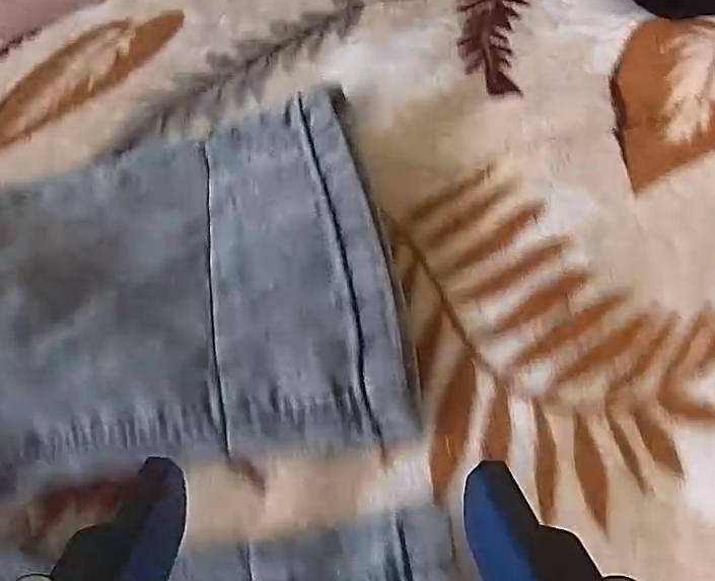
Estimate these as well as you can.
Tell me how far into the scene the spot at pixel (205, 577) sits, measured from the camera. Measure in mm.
171 millimeters
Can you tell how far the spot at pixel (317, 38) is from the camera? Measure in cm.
33.0 centimeters
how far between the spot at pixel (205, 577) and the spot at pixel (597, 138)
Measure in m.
0.238 meters
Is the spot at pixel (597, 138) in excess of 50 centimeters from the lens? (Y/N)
N
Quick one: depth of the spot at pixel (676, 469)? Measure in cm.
17.6 centimeters
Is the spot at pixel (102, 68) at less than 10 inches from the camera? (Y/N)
N
